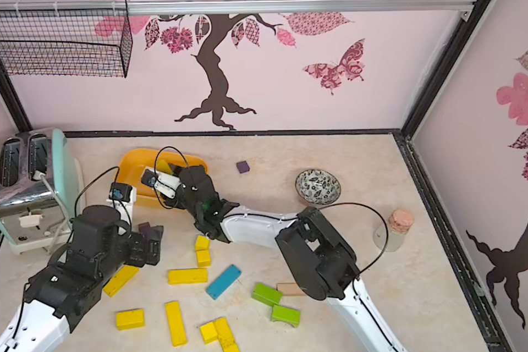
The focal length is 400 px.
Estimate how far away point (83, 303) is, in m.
0.540
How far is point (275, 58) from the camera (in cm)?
108.8
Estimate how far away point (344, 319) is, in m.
0.651
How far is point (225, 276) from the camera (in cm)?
93.7
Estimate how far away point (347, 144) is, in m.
1.208
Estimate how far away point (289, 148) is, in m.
1.207
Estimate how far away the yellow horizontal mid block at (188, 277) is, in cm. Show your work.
Endpoints: (168, 277), (209, 277)
Actual size ≈ 9.6 cm
Apparent size = 209 - 168 = 41 px
Depth = focal length * actual size / apparent size = 400 * 9.6 / 41 = 93.7 cm
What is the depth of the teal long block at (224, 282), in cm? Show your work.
Endpoints: (209, 296), (238, 267)
Actual size ≈ 9.3 cm
Apparent size = sqrt((238 - 209)^2 + (296 - 267)^2) = 41 px
Depth = focal length * actual size / apparent size = 400 * 9.3 / 41 = 90.7 cm
